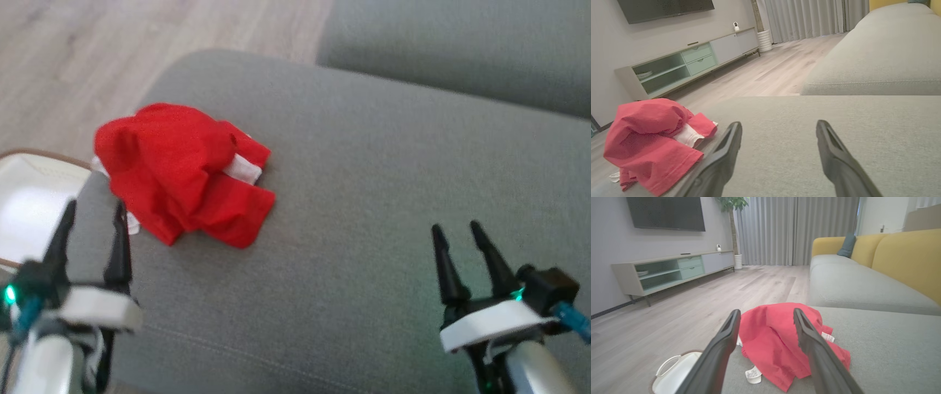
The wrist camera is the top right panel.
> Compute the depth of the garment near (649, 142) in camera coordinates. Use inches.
It's roughly 12.4 inches from the lens.
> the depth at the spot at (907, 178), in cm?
Somewhere near 17.3 centimetres.
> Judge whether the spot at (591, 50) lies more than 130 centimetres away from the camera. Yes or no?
Yes
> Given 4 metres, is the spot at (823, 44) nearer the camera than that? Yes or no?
Yes
